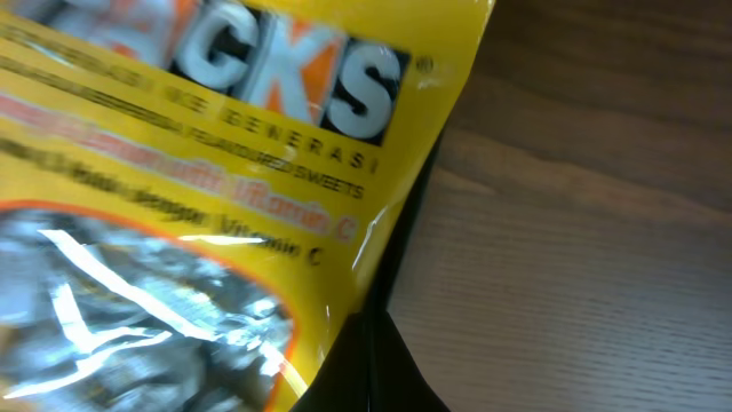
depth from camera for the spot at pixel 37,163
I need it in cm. ~8.1 cm
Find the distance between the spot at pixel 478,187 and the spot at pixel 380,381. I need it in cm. ~12.7 cm
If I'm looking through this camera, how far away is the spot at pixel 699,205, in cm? ~17.6 cm
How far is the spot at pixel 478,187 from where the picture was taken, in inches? ~6.8 in
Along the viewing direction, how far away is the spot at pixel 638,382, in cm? ~20.9 cm
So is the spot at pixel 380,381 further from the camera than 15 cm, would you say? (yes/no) no
